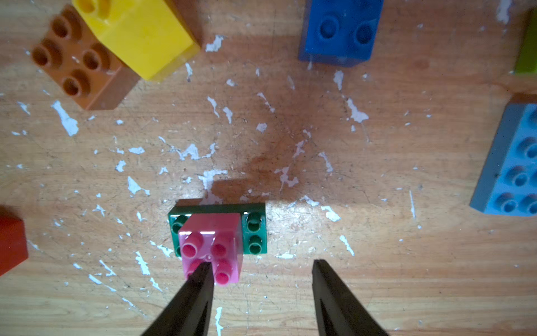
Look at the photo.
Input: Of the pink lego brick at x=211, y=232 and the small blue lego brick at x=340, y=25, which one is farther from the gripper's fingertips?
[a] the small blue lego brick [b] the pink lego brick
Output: a
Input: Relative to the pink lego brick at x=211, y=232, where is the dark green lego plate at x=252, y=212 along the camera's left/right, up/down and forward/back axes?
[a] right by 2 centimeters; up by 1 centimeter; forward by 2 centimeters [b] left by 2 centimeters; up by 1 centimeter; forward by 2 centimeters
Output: a
